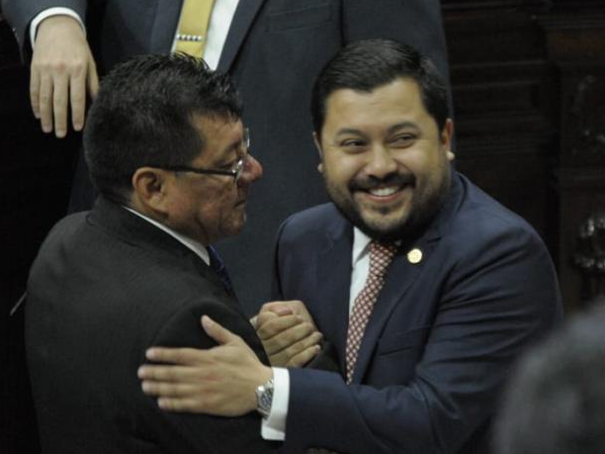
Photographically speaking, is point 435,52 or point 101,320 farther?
point 435,52

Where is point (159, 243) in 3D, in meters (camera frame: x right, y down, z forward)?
(-0.20, 0.02, 5.43)

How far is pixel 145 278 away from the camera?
5288 millimetres

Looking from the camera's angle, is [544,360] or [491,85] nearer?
[544,360]

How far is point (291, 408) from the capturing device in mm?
5331

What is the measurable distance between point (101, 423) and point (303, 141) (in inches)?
62.9

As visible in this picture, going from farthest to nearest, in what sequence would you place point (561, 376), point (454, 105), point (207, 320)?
point (454, 105)
point (207, 320)
point (561, 376)

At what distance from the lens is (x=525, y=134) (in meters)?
8.51

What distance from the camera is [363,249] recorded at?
19.1ft

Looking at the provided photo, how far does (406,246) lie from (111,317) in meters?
0.56

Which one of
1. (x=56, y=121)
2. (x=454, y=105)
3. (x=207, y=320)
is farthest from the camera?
(x=454, y=105)

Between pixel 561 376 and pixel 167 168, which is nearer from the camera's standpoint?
pixel 561 376

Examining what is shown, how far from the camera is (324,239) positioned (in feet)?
19.4

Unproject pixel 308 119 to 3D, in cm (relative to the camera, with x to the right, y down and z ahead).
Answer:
(1, -19, 686)

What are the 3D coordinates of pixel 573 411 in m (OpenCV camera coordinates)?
(0.19, 0.13, 2.76)

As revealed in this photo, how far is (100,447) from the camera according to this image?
538cm

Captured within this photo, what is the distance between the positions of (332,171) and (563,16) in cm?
261

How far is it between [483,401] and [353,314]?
34 centimetres

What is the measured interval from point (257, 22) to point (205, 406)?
172cm

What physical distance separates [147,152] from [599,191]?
3.11m

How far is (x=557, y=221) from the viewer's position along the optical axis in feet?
27.9

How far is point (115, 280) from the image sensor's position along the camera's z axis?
5.33 meters

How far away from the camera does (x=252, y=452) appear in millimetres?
5316
